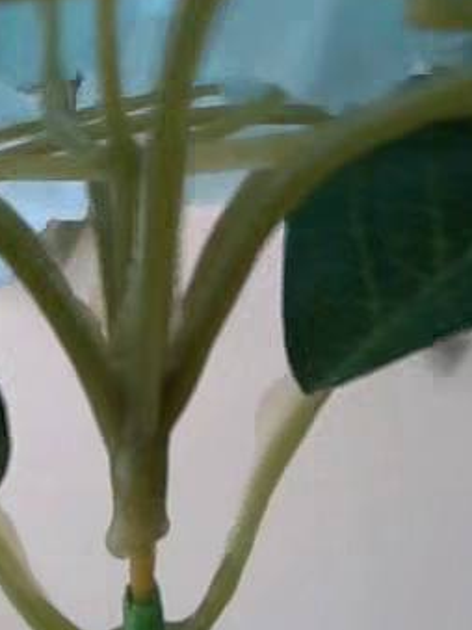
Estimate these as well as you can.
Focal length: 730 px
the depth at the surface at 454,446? 526mm
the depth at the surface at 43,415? 474mm
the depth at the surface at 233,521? 470mm
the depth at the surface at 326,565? 472mm
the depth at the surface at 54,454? 465mm
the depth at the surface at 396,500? 501mm
